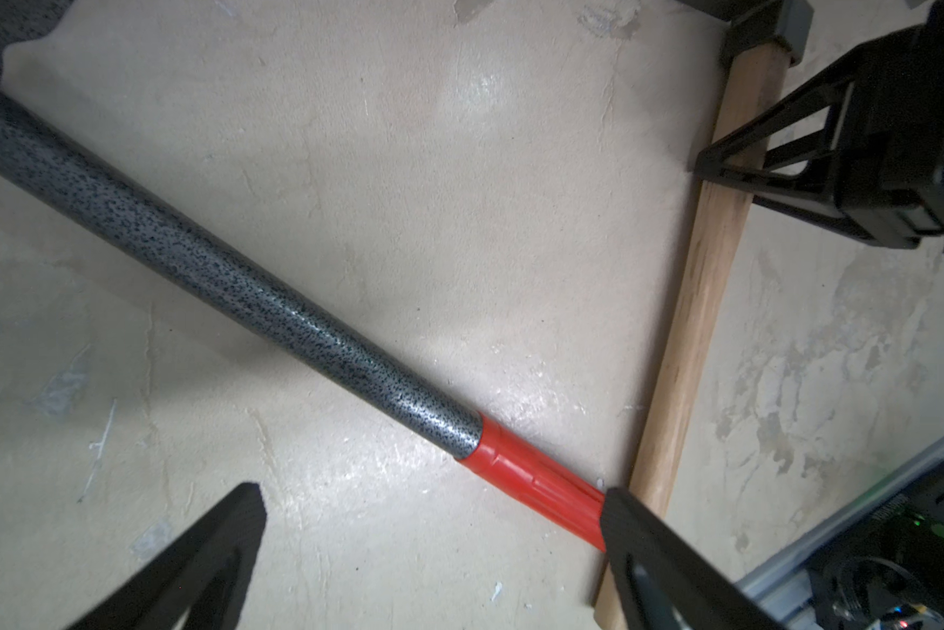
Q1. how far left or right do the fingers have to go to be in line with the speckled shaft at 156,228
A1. Left 9.8 centimeters

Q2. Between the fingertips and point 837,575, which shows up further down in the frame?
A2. Point 837,575

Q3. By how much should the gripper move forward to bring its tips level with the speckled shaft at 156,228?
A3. 6.1 centimeters

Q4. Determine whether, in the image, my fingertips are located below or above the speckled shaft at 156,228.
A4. Below

